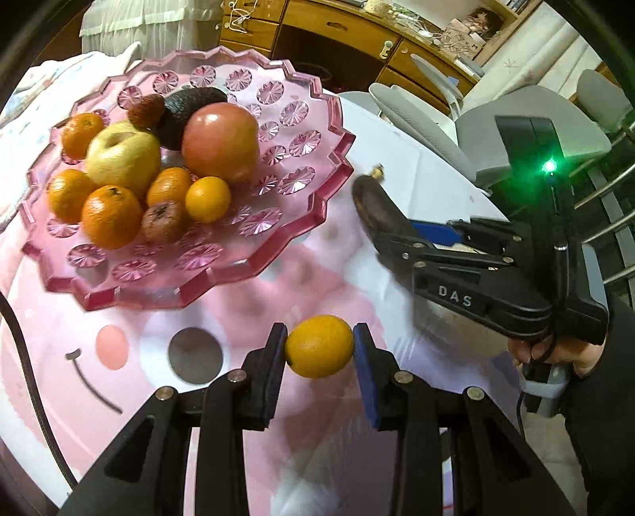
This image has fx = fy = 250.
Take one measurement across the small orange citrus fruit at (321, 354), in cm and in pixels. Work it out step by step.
True size ≈ 2.9 cm
Edge pixels: (313, 317), (326, 377)
Apparent size = √((326 − 313)² + (377 − 317)²) = 61 px
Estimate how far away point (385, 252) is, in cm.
18.8
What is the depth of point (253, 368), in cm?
8.3
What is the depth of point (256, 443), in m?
0.136
